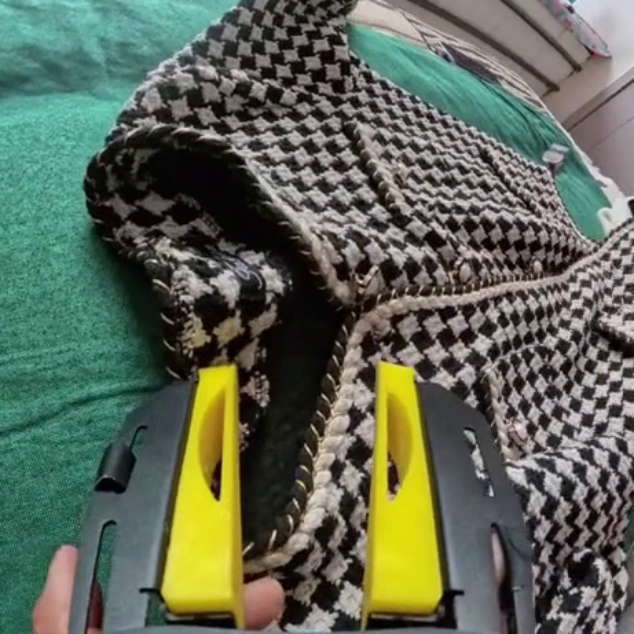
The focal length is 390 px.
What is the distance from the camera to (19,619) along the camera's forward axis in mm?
100

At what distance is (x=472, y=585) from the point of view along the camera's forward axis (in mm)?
58

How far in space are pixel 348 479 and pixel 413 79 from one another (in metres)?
0.520

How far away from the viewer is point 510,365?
306 mm

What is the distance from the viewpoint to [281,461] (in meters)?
0.187

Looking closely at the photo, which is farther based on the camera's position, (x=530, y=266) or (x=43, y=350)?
(x=530, y=266)

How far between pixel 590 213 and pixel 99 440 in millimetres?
903

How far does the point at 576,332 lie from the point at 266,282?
0.357 metres

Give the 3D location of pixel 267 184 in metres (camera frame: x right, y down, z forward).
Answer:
(-0.026, -0.072, 0.206)

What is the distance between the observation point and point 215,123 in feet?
0.856

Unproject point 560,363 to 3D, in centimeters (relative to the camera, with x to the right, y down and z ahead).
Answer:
(24.8, 4.0, 34.9)

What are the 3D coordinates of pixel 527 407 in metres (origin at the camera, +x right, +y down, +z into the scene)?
(0.188, 0.075, 0.308)

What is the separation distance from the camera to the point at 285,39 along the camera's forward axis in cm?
32.4

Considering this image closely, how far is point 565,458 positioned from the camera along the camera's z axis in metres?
0.244

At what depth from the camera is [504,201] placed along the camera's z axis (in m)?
0.405

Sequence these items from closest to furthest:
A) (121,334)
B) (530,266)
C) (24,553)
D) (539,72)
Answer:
(24,553) → (121,334) → (530,266) → (539,72)

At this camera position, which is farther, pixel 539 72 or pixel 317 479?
pixel 539 72

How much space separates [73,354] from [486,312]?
29.3cm

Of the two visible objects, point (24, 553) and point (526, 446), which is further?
point (526, 446)

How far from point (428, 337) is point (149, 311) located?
0.185 m

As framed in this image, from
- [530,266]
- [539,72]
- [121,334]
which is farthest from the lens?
[539,72]

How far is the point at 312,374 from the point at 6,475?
0.167 meters

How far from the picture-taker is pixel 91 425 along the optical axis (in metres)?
0.151
